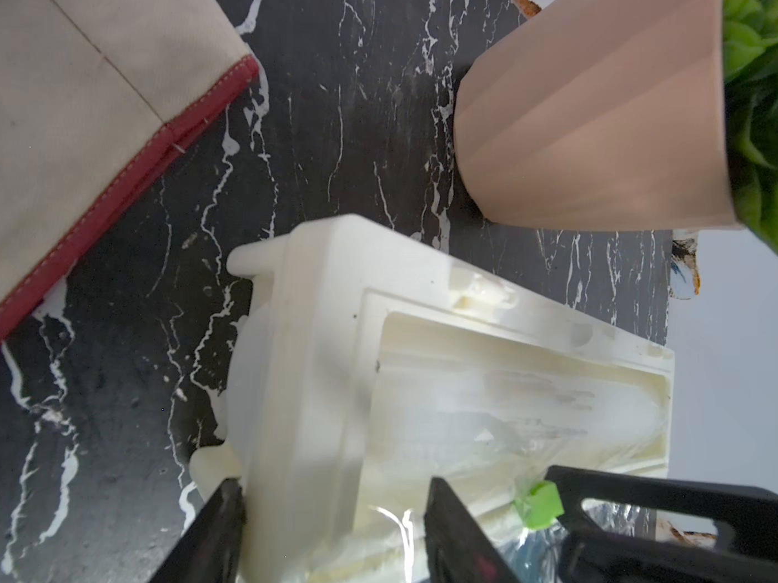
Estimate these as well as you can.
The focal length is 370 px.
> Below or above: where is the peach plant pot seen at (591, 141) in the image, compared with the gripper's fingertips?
above
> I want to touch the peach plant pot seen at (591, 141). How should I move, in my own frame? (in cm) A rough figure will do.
11 cm right, then 7 cm up, then 12 cm forward
